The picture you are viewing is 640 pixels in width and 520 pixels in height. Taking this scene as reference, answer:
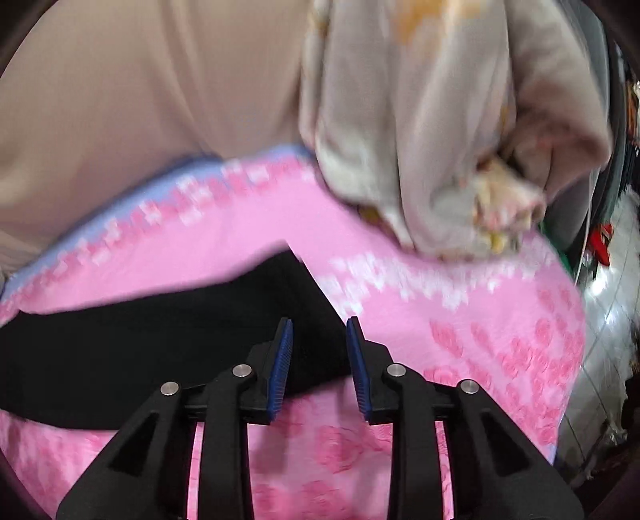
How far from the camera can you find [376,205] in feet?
0.96

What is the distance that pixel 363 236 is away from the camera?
27.3 centimetres

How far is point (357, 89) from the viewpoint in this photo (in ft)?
0.79

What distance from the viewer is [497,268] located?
0.26 metres

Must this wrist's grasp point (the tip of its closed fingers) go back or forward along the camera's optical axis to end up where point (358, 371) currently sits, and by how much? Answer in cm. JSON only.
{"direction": "back", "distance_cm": 4.5}

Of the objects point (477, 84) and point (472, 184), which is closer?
point (477, 84)

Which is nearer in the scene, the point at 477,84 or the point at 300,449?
the point at 300,449

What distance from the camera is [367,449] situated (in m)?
0.11

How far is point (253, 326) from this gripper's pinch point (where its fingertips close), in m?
0.07

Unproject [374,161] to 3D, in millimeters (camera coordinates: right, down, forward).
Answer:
(72, -127, 287)

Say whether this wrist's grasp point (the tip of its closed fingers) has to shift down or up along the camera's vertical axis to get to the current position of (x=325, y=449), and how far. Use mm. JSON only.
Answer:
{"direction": "down", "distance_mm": 78}

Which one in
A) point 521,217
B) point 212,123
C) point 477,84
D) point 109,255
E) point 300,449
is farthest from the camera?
point 212,123

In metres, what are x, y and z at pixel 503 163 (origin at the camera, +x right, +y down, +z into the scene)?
(0.257, -0.137, 0.248)

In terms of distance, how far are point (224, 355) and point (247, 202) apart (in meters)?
0.23

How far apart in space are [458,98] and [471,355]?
233 millimetres

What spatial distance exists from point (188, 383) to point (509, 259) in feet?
1.31

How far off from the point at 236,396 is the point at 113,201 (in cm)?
61.2

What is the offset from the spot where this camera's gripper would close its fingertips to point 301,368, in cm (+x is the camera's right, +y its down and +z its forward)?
(-1.2, 3.5, 2.4)

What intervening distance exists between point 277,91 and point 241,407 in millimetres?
440

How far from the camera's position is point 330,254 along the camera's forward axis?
9.79 inches

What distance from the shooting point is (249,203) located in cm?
33.6

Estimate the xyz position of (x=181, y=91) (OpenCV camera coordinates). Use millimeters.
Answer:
(-232, -290, 296)

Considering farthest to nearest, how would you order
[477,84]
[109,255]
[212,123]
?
1. [212,123]
2. [109,255]
3. [477,84]

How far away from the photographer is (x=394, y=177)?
28.3 cm

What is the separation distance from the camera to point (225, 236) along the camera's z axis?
11.45 inches

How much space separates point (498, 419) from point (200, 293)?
22.9 cm

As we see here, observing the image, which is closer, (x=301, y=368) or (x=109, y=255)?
(x=301, y=368)
